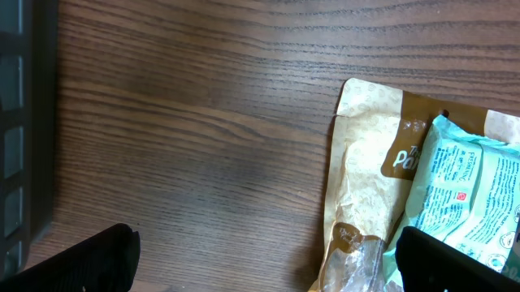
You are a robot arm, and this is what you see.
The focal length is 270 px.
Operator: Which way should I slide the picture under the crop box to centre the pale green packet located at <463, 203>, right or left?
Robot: left
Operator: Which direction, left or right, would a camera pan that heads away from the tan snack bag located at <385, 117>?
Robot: left
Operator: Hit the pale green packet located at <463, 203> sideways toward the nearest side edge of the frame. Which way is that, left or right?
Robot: right
